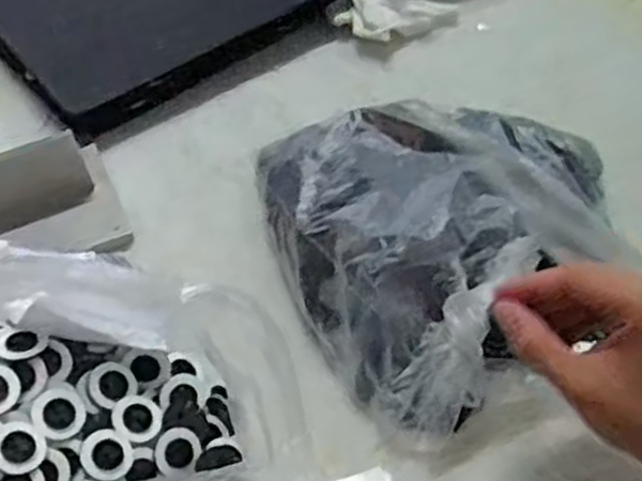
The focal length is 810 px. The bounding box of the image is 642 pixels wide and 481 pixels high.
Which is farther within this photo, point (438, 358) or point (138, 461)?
point (438, 358)

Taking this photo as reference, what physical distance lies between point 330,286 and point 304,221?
0.172 ft

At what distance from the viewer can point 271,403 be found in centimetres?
43.1

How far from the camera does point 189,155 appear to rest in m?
0.70

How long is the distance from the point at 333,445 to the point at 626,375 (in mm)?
193

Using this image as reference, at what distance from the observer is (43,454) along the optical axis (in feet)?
1.35

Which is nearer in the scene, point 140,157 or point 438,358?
point 438,358

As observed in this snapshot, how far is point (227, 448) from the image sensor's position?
1.486 feet

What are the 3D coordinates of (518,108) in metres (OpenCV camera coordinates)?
(0.171, -0.114, 0.699)

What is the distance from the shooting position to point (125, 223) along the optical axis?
640mm

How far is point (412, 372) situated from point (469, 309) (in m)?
0.06

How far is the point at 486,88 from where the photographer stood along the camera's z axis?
72.1 centimetres

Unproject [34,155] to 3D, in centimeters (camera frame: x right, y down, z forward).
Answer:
(-21.7, -6.4, 63.6)

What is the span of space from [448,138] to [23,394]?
13.01 inches

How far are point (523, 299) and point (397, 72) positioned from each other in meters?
0.39

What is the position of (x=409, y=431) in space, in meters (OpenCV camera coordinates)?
(0.054, 0.116, 0.482)

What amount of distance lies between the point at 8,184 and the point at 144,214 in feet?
0.34

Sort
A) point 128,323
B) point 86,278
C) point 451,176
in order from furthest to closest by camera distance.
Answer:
point 451,176, point 128,323, point 86,278

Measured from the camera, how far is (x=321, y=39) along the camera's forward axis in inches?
30.81

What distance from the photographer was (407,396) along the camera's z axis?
18.84 inches

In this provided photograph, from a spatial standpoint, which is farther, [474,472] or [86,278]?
[474,472]

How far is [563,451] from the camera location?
46.7 centimetres

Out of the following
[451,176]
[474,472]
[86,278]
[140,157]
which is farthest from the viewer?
[140,157]
